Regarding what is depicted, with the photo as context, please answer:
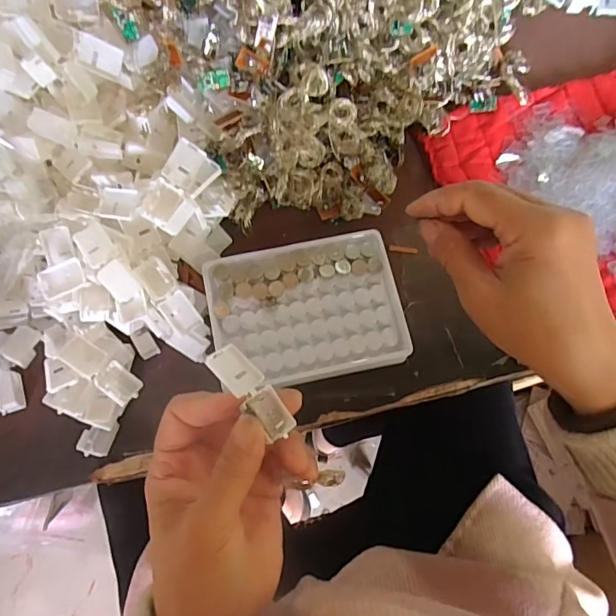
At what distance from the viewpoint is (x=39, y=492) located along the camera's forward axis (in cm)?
31.6

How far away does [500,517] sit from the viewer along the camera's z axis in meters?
0.418

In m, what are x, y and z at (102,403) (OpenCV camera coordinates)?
(-0.140, 0.065, 0.324)

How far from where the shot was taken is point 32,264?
0.332 m

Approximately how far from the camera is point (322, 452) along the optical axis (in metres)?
0.826

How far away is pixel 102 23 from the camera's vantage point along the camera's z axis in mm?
298

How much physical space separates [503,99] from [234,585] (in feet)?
1.342

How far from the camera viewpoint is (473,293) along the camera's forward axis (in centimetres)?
25.7

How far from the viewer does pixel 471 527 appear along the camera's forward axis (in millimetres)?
418

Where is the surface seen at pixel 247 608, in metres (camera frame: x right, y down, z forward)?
(-0.031, 0.152, 0.241)

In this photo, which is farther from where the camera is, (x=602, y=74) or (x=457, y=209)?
(x=602, y=74)

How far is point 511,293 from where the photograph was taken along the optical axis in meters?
0.242

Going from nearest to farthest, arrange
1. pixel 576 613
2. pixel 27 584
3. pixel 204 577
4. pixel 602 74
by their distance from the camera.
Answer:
pixel 204 577 → pixel 576 613 → pixel 602 74 → pixel 27 584

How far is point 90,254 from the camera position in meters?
0.303

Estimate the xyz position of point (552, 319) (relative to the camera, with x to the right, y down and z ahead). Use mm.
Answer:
(120, 5, 234)

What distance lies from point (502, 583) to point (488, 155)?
335 mm

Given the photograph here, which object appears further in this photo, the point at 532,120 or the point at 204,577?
the point at 532,120

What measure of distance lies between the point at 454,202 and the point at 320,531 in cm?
39.7

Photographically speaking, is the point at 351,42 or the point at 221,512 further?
the point at 351,42

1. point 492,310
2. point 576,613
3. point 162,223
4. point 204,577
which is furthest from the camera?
point 576,613

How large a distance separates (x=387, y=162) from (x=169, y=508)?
0.287 metres

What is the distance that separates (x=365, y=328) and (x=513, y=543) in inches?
9.70

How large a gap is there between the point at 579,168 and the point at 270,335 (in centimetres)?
27.8
